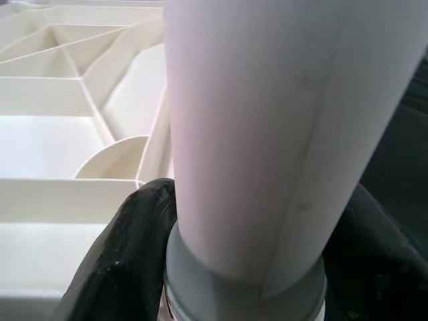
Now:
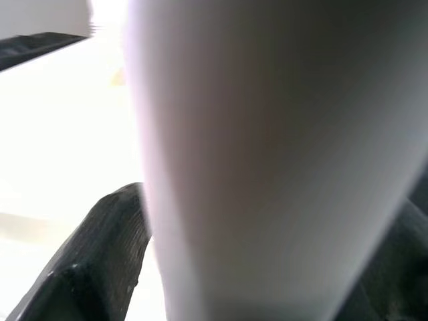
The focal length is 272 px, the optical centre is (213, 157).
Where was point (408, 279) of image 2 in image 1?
on the gripper
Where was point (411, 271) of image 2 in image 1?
on the gripper
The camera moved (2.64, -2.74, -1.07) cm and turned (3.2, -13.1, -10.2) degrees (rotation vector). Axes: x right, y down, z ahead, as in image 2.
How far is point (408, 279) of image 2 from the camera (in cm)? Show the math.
In image 1: it moves with the camera, so can't triangulate
Estimated depth: about 6.2 cm
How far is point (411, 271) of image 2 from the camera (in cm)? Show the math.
In image 1: it moves with the camera, so can't triangulate
Estimated depth: about 6.2 cm
